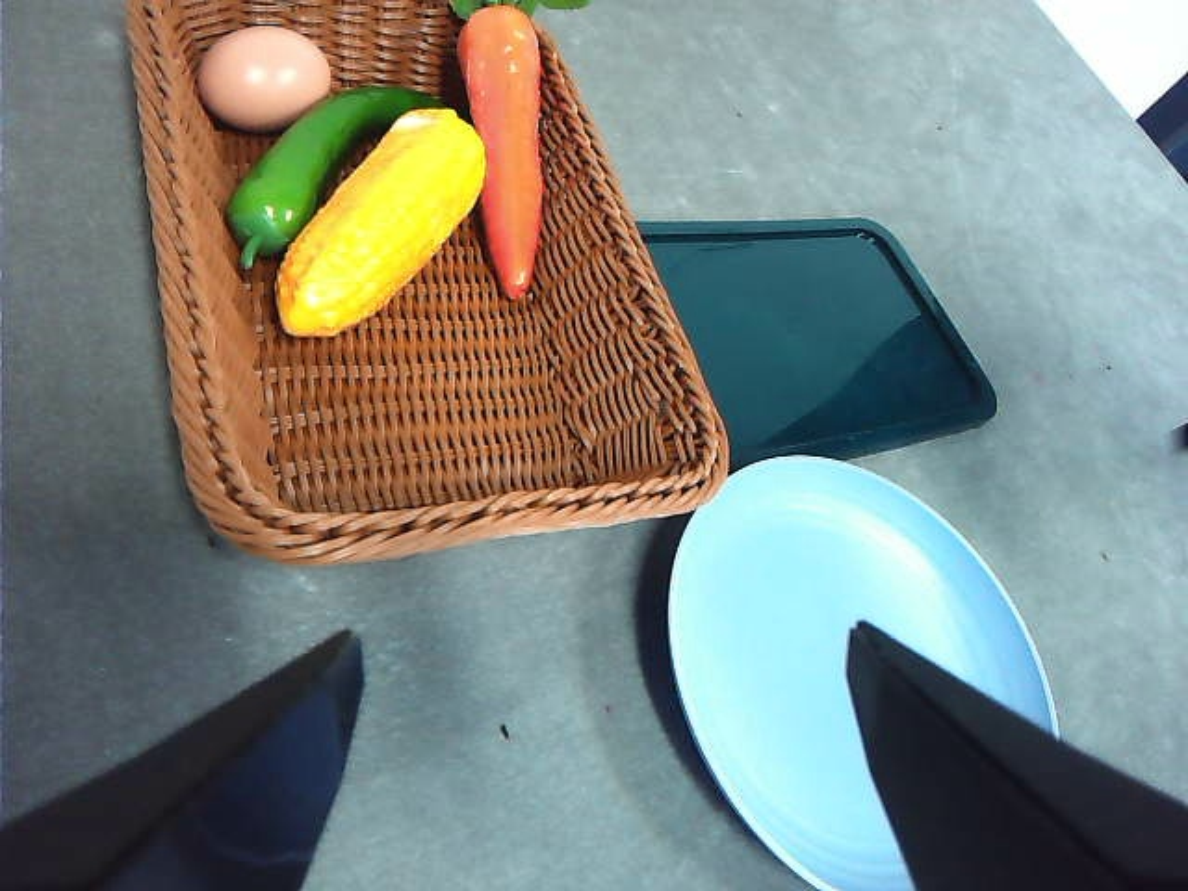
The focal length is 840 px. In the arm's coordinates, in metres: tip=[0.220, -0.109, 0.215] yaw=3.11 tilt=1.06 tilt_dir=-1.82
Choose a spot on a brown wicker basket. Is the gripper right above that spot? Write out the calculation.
Brown wicker basket: pixel (472, 416)
Going straight down, the gripper lands: below the picture
Gap right in the picture ≈ 0.005 m
Gap up in the picture ≈ 0.187 m
Picture right, in the arm's axes = (cos(yaw), sin(yaw)) = (cos(3.11), sin(3.11)) = (-1.000, 0.032)
Picture up, in the arm's axes = (-sin(yaw), cos(yaw)) = (-0.032, -1.000)
Move = gap right × picture right + gap up × picture up = 0.005 × (-1.000, 0.032) + 0.187 × (-0.032, -1.000) = (-0.011, -0.187) m
Target = tip + move = (0.220, -0.109) + (-0.011, -0.187) = (0.209, -0.296) m
Length of the move = √((-0.011)² + (-0.187)²) = 0.187 m
Lined up (within 0.02 m)? 0.187 ≥ 0.02, so no
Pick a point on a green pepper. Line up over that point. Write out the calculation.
Green pepper: pixel (279, 195)
Going straight down, the gripper lands: below the picture
Gap right in the picture ≈ -0.092 m
Gap up in the picture ≈ 0.245 m
Picture right, in the arm's axes = (cos(yaw), sin(yaw)) = (cos(3.11), sin(3.11)) = (-1.000, 0.032)
Picture up, in the arm's axes = (-sin(yaw), cos(yaw)) = (-0.032, -1.000)
Move = gap right × picture right + gap up × picture up = -0.092 × (-1.000, 0.032) + 0.245 × (-0.032, -1.000) = (0.084, -0.248) m
Target = tip + move = (0.220, -0.109) + (0.084, -0.248) = (0.304, -0.357) m
Length of the move = √(0.084² + (-0.248)²) = 0.262 m
Already lined up (within 0.02 m)? 0.262 ≥ 0.02, so no
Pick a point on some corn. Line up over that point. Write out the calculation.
Corn: pixel (385, 221)
Going straight down, the gripper lands: below the picture
Gap right in the picture ≈ -0.048 m
Gap up in the picture ≈ 0.235 m
Picture right, in the arm's axes = (cos(yaw), sin(yaw)) = (cos(3.11), sin(3.11)) = (-1.000, 0.032)
Picture up, in the arm's axes = (-sin(yaw), cos(yaw)) = (-0.032, -1.000)
Move = gap right × picture right + gap up × picture up = -0.048 × (-1.000, 0.032) + 0.235 × (-0.032, -1.000) = (0.040, -0.237) m
Target = tip + move = (0.220, -0.109) + (0.040, -0.237) = (0.260, -0.346) m
Length of the move = √(0.040² + (-0.237)²) = 0.240 m
Already lined up (within 0.02 m)? 0.240 ≥ 0.02, so no
